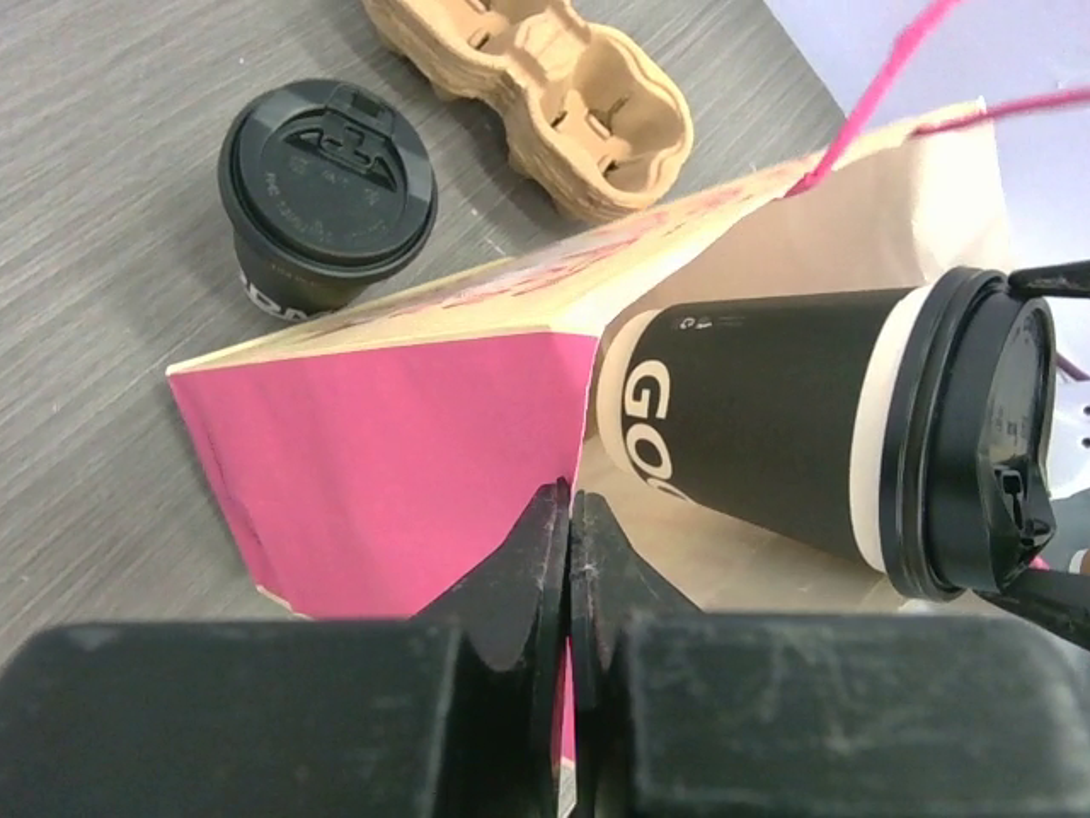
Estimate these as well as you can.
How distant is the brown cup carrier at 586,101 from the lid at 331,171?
23.1cm
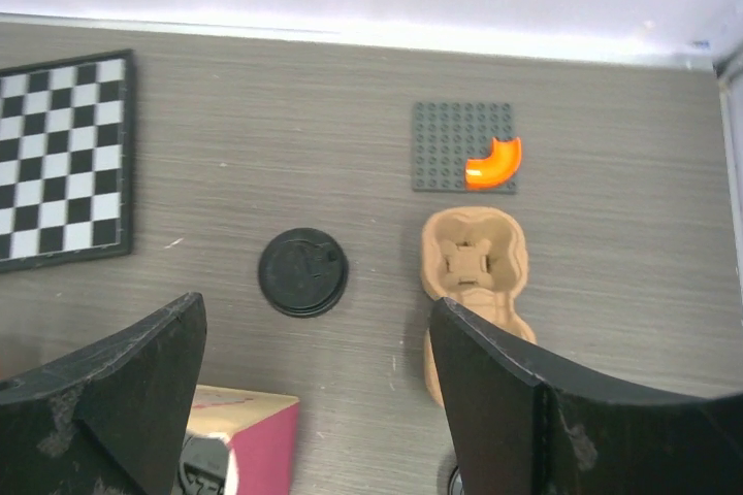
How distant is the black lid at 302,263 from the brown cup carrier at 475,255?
20.6cm
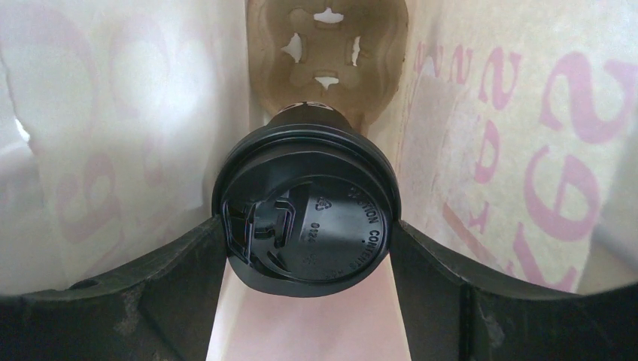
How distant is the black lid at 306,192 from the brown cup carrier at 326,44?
11.9cm
